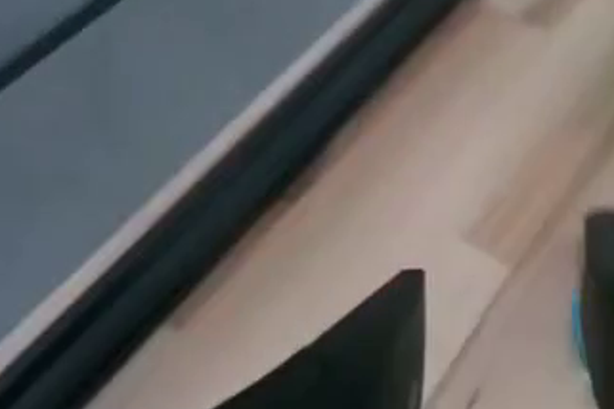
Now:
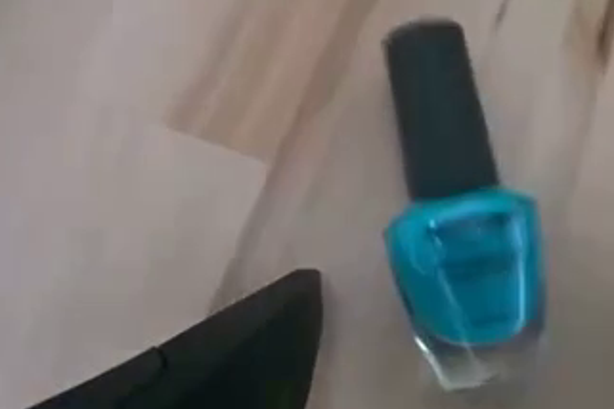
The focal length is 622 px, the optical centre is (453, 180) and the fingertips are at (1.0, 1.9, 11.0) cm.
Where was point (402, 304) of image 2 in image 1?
[576, 352]
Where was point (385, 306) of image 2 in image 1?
[564, 350]
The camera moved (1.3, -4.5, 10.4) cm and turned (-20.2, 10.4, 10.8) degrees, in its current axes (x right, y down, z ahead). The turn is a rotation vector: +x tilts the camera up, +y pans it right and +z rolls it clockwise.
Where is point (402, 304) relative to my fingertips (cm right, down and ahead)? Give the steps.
In image 1: (576, 352)
Lens distortion: small
Corrected for the turn = (576, 352) rotated by (20.2, -10.4, -10.8) degrees = (467, 114)
Parallax in y = 114 - 304 = -190 px
Pixels from centre = 114 - 180 = -66 px
Depth = (focal length * move down - pixels from centre * move ahead) / parallax = (622 * (-4.5) - (-66) * 10.4) / (-190) = (-2799 - (-686.4)) / (-190) = -2112.6 / (-190) = 11.1 cm
Right of the camera = (x - centre x) * depth / focal length = (402 - 453) * 11.1 / 622 = -0.9 cm
Down from the camera = (y - centre y) * depth / focal length = (304 - 180) * 11.1 / 622 = 2.2 cm
From the fingertips = (right, down, depth) - fingertips = (-0.9, 2.2, 11.1) - (1.0, 1.9, 11.0) = (-1.9, 0.3, 0.1) cm
Would the fingertips close on that exact spot? yes
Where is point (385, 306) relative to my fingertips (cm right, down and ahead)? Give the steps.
In image 1: (564, 350)
Lens distortion: small
Corrected for the turn = (564, 350) rotated by (20.2, -10.4, -10.8) degrees = (456, 114)
Parallax in y = 114 - 306 = -192 px
Pixels from centre = 114 - 180 = -66 px
Depth = (focal length * move down - pixels from centre * move ahead) / parallax = (622 * (-4.5) - (-66) * 10.4) / (-192) = (-2799 - (-686.4)) / (-192) = -2112.6 / (-192) = 11.0 cm
Right of the camera = (x - centre x) * depth / focal length = (385 - 453) * 11.0 / 622 = -1.2 cm
Down from the camera = (y - centre y) * depth / focal length = (306 - 180) * 11.0 / 622 = 2.2 cm
From the fingertips = (right, down, depth) - fingertips = (-1.2, 2.2, 11.0) - (1.0, 1.9, 11.0) = (-2.2, 0.3, 0.0) cm
Would the fingertips close on that exact spot? maybe
